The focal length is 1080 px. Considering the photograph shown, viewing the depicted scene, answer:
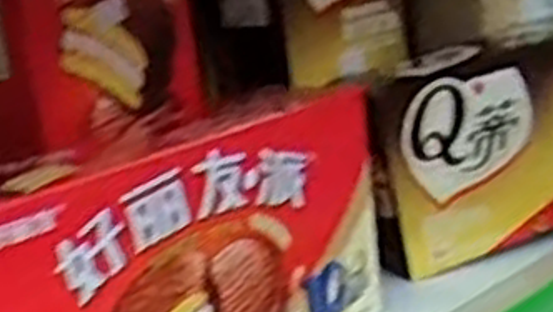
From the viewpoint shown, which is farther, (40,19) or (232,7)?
(232,7)

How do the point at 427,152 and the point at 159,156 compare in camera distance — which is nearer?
the point at 159,156

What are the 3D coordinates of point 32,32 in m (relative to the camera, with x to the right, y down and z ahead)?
(-0.108, -0.055, 0.475)

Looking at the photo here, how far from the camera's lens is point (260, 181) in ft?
1.55

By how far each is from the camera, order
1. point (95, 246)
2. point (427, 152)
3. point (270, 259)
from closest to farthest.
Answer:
point (95, 246) → point (270, 259) → point (427, 152)

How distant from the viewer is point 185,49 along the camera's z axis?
22.20 inches

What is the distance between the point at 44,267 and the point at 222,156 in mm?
96

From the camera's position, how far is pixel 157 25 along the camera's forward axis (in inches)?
21.35

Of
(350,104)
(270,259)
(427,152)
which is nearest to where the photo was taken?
(270,259)

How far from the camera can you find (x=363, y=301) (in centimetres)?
54.5

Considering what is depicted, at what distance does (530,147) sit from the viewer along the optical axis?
620 mm

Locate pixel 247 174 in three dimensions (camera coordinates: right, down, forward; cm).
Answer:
(-1.3, 0.8, 46.7)

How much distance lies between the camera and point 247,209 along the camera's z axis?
460 millimetres

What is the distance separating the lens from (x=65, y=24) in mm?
491

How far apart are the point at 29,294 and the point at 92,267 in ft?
0.09

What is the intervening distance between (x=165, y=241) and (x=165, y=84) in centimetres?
14.0

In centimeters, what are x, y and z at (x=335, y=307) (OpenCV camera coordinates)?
(2.8, 7.3, 52.9)

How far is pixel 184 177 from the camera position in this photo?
0.44 metres

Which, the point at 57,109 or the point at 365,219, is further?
the point at 365,219

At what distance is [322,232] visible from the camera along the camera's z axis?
0.51 m

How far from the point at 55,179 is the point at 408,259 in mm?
259

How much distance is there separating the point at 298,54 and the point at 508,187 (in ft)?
0.46

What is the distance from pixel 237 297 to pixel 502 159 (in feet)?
0.70
